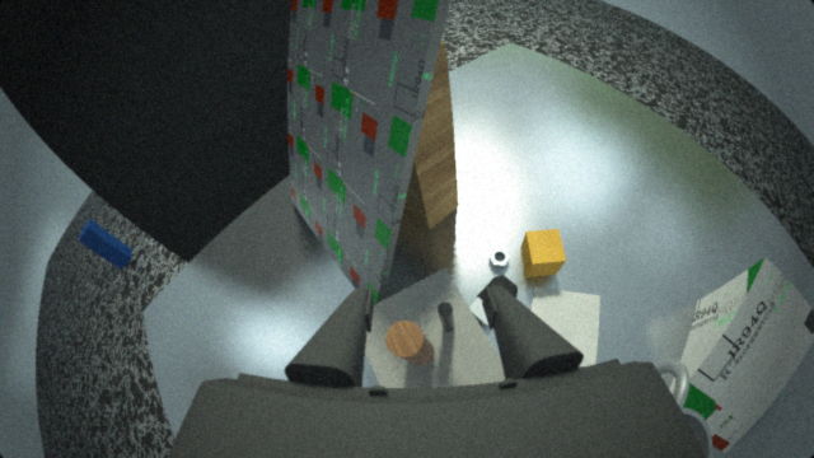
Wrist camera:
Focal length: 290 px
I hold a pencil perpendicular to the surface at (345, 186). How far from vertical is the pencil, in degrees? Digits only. 64
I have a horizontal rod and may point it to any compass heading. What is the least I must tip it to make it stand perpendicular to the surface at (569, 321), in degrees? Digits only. 90
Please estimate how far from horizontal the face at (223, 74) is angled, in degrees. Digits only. 90
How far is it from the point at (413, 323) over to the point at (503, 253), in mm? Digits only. 137
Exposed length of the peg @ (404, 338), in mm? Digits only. 63
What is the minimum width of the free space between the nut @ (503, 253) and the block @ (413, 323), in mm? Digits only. 42
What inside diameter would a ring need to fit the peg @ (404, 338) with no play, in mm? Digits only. 18
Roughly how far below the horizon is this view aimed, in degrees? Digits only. 57
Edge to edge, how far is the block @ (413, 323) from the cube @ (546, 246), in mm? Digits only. 61
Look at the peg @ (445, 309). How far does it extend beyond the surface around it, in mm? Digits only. 48
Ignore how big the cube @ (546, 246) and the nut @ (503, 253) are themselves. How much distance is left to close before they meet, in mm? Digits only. 13
